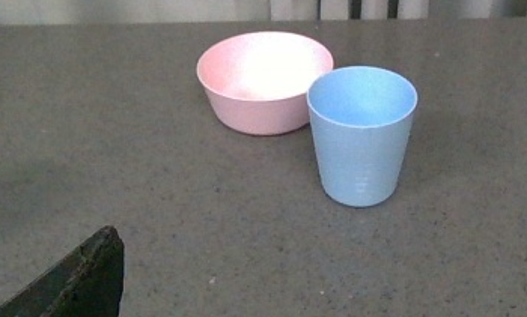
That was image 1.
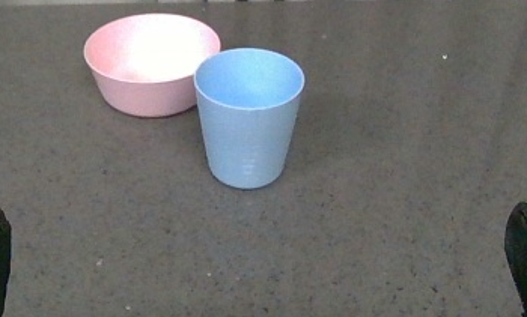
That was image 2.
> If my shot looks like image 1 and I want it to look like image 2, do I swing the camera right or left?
right
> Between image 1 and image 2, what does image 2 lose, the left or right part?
left
